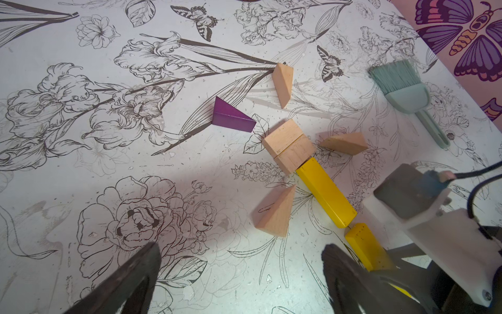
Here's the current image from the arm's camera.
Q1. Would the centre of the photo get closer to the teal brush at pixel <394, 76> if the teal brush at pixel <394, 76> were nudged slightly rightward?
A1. no

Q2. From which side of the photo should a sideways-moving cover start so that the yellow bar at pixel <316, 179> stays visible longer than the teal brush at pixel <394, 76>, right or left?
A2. right

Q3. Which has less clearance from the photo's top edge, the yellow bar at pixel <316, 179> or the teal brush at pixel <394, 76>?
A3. the teal brush

